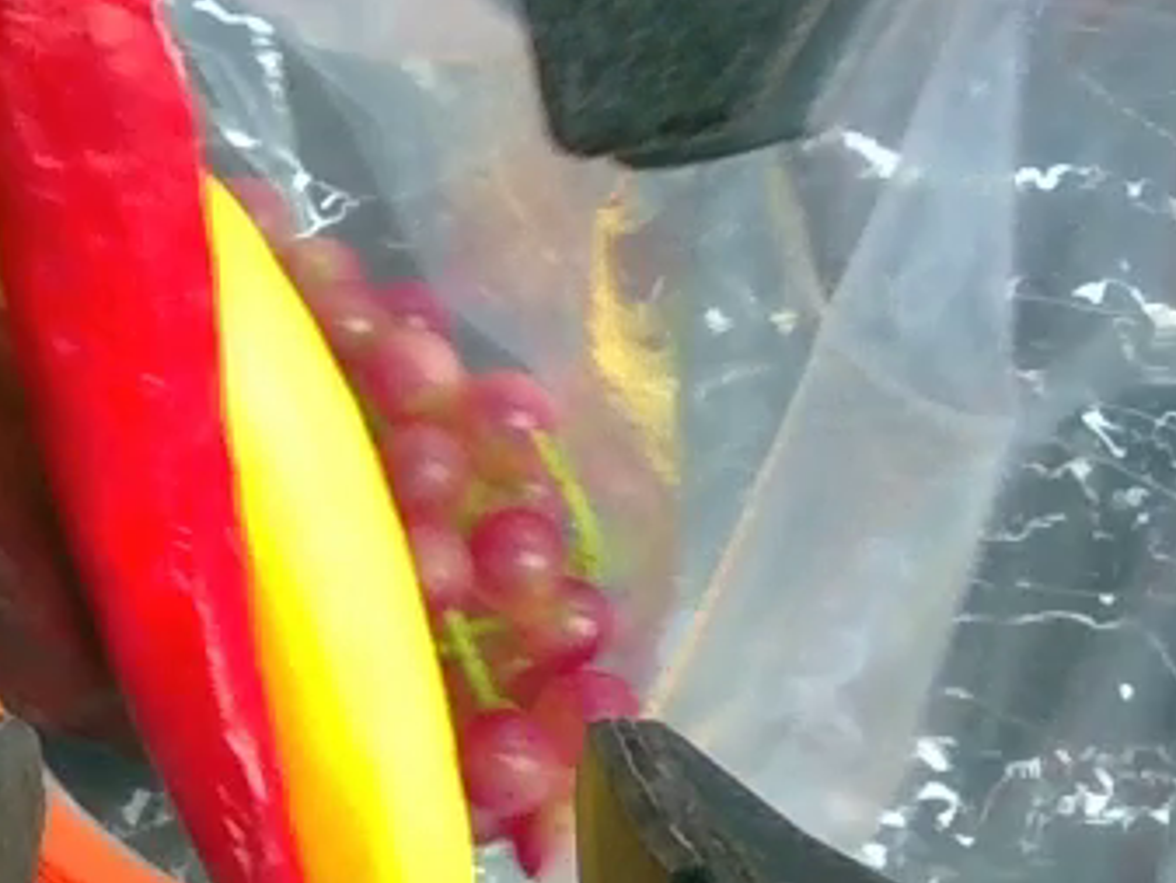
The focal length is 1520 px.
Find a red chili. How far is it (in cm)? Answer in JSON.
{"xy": [75, 68], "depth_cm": 21.6}
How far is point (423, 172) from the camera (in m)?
0.38
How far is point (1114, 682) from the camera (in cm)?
43.2
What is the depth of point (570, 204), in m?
0.39
